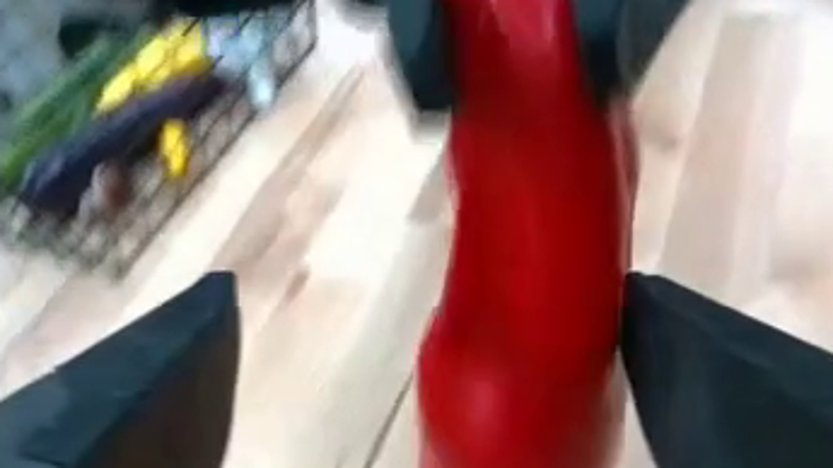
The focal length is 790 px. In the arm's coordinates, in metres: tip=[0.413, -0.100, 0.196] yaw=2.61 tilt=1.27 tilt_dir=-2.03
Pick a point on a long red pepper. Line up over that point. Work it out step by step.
Long red pepper: at (517, 406)
Going straight down, the gripper lands at: (434, 305)
Error right in the image ≈ 0.008 m
Error up in the image ≈ -0.012 m
Image right, in the arm's axes = (cos(yaw), sin(yaw)) = (cos(2.61), sin(2.61)) = (-0.862, 0.507)
Image up, in the arm's axes = (-sin(yaw), cos(yaw)) = (-0.507, -0.862)
Move = error right * image right + error up * image up = 0.008 * (-0.862, 0.507) + (-0.012) * (-0.507, -0.862) = (-0.001, 0.014) m
Goal = tip + move = (0.413, -0.100) + (-0.001, 0.014) = (0.412, -0.086) m
Length of the move = sqrt((-0.001)^2 + 0.014^2) = 0.014 m
Lined up before the move (within 0.02 m)? 0.014 < 0.02, so yes
